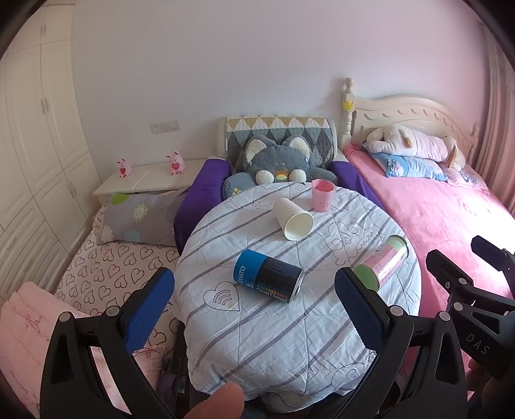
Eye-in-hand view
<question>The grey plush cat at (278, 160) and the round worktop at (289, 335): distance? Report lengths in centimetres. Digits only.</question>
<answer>92.8</answer>
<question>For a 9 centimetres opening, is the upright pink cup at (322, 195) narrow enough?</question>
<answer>Yes.</answer>
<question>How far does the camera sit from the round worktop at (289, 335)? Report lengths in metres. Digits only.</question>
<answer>0.274</answer>
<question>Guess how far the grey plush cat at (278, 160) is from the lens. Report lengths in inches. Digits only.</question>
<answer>41.8</answer>
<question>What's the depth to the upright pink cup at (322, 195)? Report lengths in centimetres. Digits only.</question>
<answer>48.9</answer>
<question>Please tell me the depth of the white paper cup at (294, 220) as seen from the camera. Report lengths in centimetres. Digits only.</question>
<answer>43.2</answer>
